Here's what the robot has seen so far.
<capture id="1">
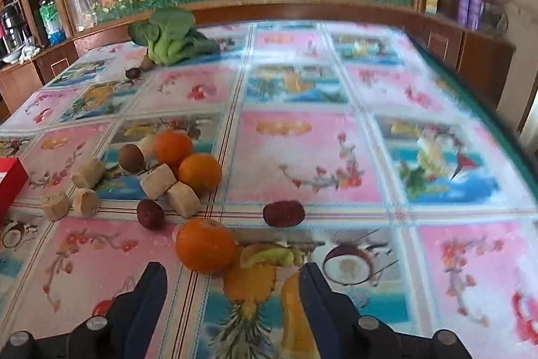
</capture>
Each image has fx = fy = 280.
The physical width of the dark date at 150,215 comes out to 2.0 cm.
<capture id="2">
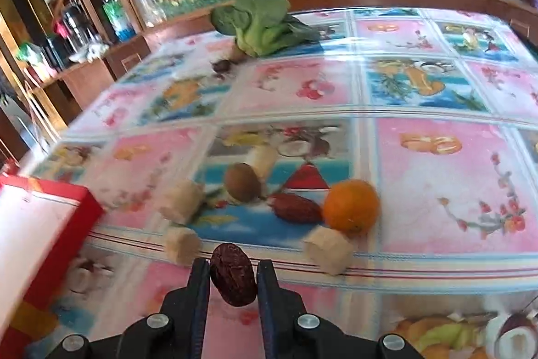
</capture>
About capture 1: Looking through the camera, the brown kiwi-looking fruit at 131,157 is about 23.2 cm away.
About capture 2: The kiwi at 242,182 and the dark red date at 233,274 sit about 7.7 cm from each other.
